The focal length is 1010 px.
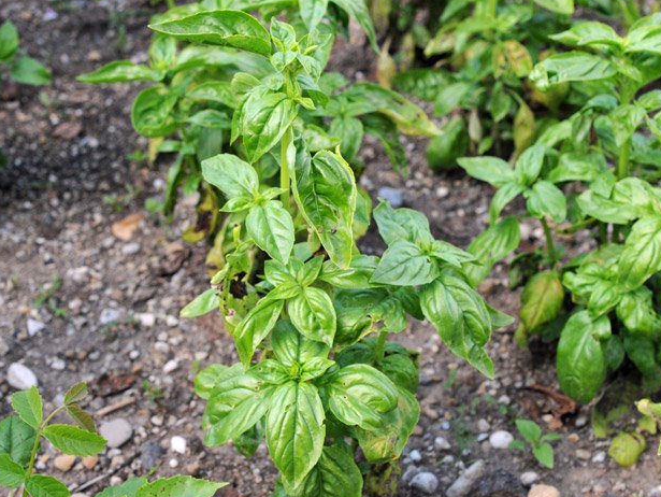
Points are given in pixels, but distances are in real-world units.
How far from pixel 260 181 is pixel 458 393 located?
93 centimetres

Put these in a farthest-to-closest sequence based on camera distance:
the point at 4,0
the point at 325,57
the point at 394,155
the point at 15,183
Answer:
the point at 4,0, the point at 15,183, the point at 394,155, the point at 325,57

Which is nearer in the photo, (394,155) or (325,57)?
(325,57)

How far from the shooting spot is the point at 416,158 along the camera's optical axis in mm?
4089

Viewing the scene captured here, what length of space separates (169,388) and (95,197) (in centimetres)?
105

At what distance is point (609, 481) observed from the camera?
2.96m

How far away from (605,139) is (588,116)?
0.13 metres

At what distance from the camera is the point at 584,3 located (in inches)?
144

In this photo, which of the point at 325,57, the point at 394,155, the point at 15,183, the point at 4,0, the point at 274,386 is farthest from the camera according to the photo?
the point at 4,0

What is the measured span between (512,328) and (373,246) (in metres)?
0.59

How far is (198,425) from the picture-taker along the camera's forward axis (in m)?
3.13

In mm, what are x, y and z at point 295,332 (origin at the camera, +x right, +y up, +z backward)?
(-84, -200, -2403)

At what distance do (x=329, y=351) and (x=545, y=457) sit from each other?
0.96 m

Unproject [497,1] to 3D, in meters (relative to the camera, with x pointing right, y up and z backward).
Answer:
(0.61, 0.90, -3.71)

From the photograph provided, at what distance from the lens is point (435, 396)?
3230mm

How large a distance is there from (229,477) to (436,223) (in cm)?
133

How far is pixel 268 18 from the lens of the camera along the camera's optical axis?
3.07 meters

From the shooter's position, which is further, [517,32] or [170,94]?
[517,32]

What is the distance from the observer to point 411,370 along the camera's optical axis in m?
2.55

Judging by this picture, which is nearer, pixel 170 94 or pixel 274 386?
pixel 274 386

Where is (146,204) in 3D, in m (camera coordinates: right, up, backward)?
(-0.70, 0.17, -3.88)

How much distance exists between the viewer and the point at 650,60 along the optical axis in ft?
9.16

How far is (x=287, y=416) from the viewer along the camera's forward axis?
88.6 inches
